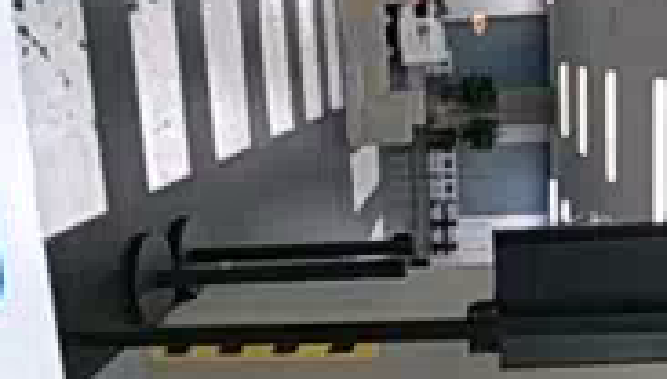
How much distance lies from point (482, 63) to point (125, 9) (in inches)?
395.17

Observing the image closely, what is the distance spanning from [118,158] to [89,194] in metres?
0.239

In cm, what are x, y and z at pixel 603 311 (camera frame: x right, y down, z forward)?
(60.0, 27.1, 170.8)

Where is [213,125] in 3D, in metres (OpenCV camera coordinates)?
(-0.517, -0.277, 3.492)

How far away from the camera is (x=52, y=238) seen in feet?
7.153

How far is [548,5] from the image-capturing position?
38.100 feet

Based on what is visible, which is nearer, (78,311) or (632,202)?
(78,311)

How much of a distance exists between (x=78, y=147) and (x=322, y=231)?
340.8cm

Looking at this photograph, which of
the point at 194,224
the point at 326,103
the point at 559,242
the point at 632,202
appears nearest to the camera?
the point at 559,242

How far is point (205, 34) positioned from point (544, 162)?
9558 millimetres

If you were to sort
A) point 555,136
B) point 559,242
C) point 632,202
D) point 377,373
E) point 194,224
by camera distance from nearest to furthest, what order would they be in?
point 559,242
point 377,373
point 194,224
point 632,202
point 555,136

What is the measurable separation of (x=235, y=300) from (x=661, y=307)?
1.675m

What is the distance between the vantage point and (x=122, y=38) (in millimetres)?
2643

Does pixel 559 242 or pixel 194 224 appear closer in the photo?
pixel 559 242

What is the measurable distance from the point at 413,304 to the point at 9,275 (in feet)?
7.327

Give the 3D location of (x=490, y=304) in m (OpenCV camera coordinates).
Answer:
(0.358, 0.262, 1.771)

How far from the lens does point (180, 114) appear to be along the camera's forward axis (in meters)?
3.116

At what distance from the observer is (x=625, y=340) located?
1.777m

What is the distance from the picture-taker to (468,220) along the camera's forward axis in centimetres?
1249.4

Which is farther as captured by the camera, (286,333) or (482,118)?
(482,118)

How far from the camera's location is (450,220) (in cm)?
1248.9

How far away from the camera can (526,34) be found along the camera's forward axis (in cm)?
1195.3

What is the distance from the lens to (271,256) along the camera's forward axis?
9.499 feet
